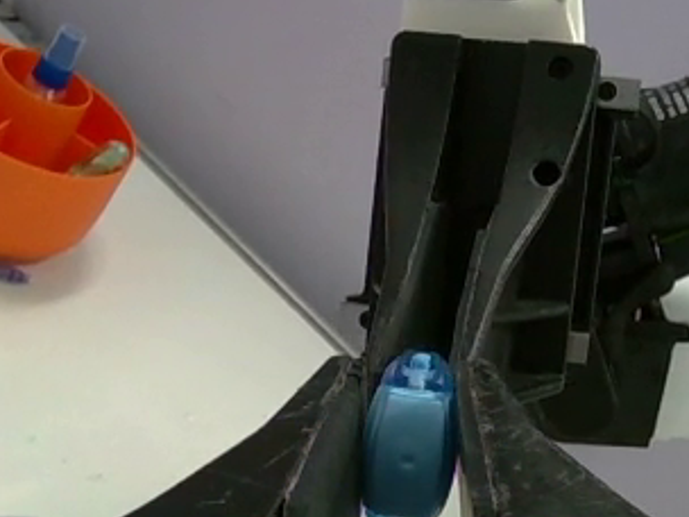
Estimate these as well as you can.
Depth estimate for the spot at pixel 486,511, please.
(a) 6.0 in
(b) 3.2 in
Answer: b
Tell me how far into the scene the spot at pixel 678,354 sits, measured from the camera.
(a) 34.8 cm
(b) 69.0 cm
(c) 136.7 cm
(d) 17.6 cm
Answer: a
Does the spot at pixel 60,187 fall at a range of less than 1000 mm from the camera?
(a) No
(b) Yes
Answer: b
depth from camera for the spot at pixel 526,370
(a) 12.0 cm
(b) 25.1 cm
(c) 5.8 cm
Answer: b
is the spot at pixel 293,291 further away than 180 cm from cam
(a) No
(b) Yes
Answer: a
